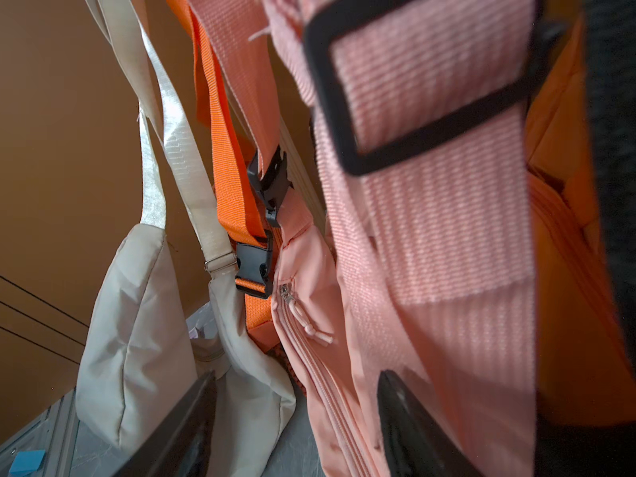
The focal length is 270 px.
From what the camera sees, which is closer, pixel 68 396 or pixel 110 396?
pixel 110 396

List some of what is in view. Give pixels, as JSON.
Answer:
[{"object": "webbing strap", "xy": [440, 231]}]

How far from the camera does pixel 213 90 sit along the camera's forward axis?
0.182 m

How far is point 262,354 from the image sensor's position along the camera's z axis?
30.0 centimetres

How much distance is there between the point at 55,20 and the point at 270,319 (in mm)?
432

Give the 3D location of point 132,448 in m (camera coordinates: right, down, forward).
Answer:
(-0.158, 0.166, 0.218)

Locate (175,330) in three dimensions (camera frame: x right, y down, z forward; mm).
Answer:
(-145, 86, 261)

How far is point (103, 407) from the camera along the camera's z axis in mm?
218

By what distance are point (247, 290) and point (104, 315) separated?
136 mm

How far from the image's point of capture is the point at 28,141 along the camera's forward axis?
333 millimetres

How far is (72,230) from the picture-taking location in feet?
1.326

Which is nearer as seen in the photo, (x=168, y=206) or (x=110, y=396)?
(x=110, y=396)

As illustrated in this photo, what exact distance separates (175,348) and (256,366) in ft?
0.291

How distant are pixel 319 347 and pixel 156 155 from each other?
0.787 feet

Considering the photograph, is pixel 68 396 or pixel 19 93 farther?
pixel 68 396

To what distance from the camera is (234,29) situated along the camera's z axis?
12.2 cm

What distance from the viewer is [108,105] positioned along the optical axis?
36.1 centimetres

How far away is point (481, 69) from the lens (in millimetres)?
52
